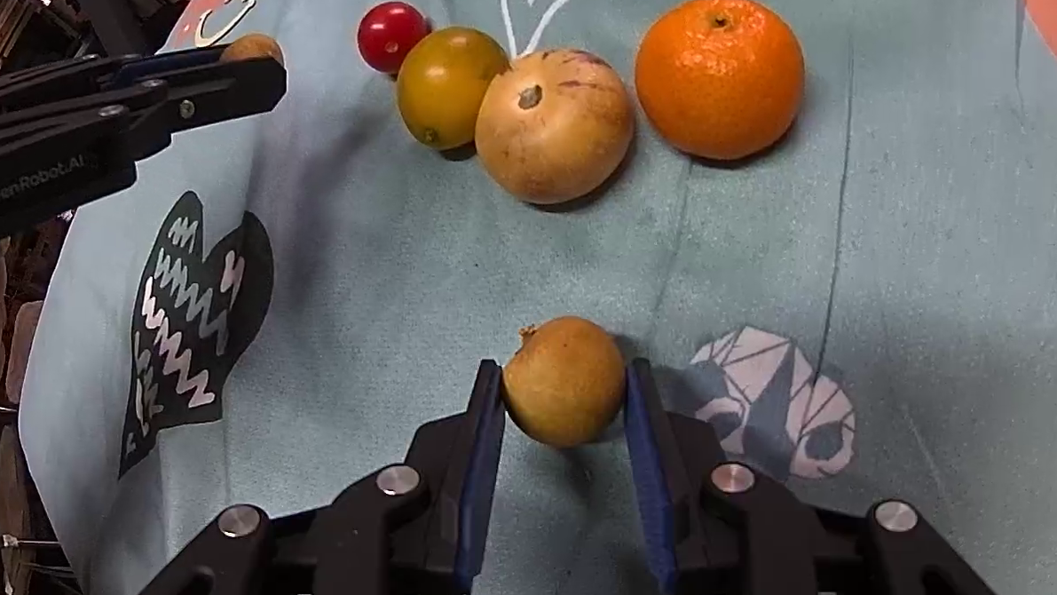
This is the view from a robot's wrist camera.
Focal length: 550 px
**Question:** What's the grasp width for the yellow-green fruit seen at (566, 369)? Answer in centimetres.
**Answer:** 2.5

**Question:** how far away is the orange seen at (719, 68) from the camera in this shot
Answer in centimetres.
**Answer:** 12.1

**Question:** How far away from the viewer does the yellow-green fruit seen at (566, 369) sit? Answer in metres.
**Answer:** 0.107

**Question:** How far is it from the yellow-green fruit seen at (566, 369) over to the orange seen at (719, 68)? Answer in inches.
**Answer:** 3.0

